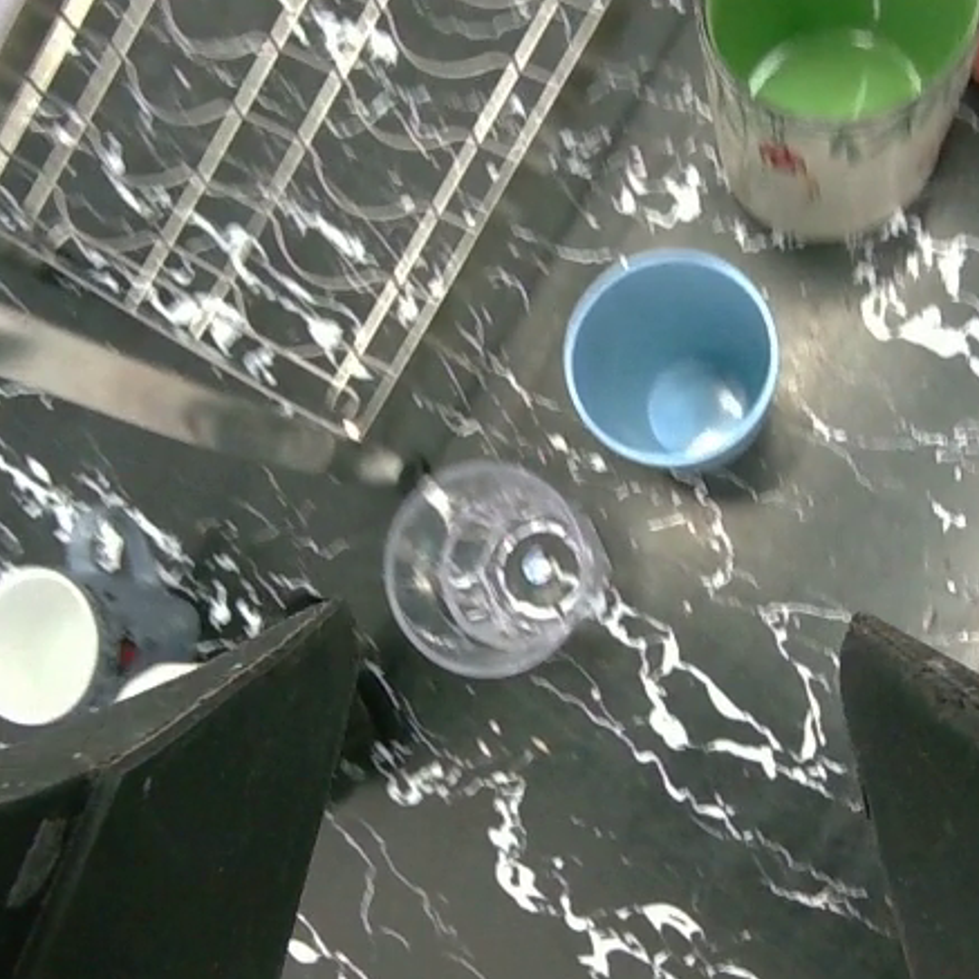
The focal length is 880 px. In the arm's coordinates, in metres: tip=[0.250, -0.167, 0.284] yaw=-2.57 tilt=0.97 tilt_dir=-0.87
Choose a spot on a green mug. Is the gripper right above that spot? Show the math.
Green mug: at (838, 70)
Spot straight below the gripper: (702, 604)
Offset right in the picture ≈ 0.065 m
Offset up in the picture ≈ 0.251 m
Picture right, in the arm's axes = (cos(yaw), sin(yaw)) = (cos(-2.57), sin(-2.57)) = (-0.841, -0.541)
Picture up, in the arm's axes = (-sin(yaw), cos(yaw)) = (0.541, -0.841)
Move = offset right × picture right + offset up × picture up = 0.065 × (-0.841, -0.541) + 0.251 × (0.541, -0.841) = (0.081, -0.246) m
New position = tip + move = (0.250, -0.167) + (0.081, -0.246) = (0.331, -0.413) m
Distance to move = √(0.081² + (-0.246)²) = 0.259 m
Lined up (within 0.02 m)? 0.259 ≥ 0.02, so no
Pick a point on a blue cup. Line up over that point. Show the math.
Blue cup: at (670, 346)
Spot straight below the gripper: (702, 604)
Offset right in the picture ≈ -0.013 m
Offset up in the picture ≈ 0.117 m
Picture right, in the arm's axes = (cos(yaw), sin(yaw)) = (cos(-2.57), sin(-2.57)) = (-0.841, -0.541)
Picture up, in the arm's axes = (-sin(yaw), cos(yaw)) = (0.541, -0.841)
Move = offset right × picture right + offset up × picture up = -0.013 × (-0.841, -0.541) + 0.117 × (0.541, -0.841) = (0.074, -0.091) m
New position = tip + move = (0.250, -0.167) + (0.074, -0.091) = (0.324, -0.258) m
Distance to move = √(0.074² + (-0.091)²) = 0.117 m
Lined up before moving (within 0.02 m)? 0.117 ≥ 0.02, so no
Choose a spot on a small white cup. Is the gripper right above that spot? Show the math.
Small white cup: at (32, 630)
Spot straight below the gripper: (702, 604)
Offset right in the picture ≈ -0.295 m
Offset up in the picture ≈ -0.015 m
Picture right, in the arm's axes = (cos(yaw), sin(yaw)) = (cos(-2.57), sin(-2.57)) = (-0.841, -0.541)
Picture up, in the arm's axes = (-sin(yaw), cos(yaw)) = (0.541, -0.841)
Move = offset right × picture right + offset up × picture up = -0.295 × (-0.841, -0.541) + (-0.015) × (0.541, -0.841) = (0.240, 0.172) m
New position = tip + move = (0.250, -0.167) + (0.240, 0.172) = (0.490, 0.005) m
Distance to move = √(0.240² + 0.172²) = 0.295 m
Lined up (within 0.02 m)? 0.295 ≥ 0.02, so no
